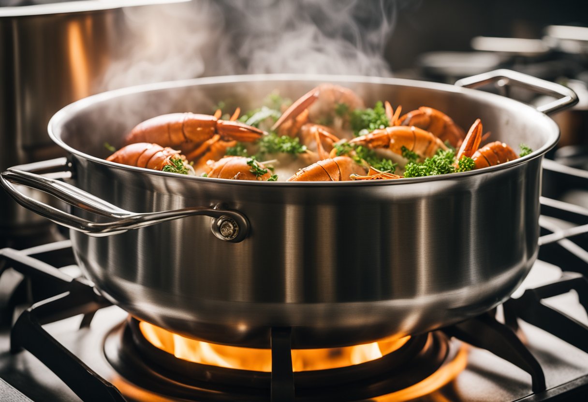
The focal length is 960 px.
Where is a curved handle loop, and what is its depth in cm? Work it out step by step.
Location: (528, 84)
Edge pixels: (457, 80), (577, 100)
Apparent size = √((577 - 457)² + (100 - 80)²) = 122 px
Real size ≈ 7.9 cm
Distance = focal length · real size / apparent size = 960 · 7.9 / 122 = 62.2 cm
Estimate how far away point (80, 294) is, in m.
0.570
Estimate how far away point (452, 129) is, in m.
0.654
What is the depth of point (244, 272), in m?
0.474
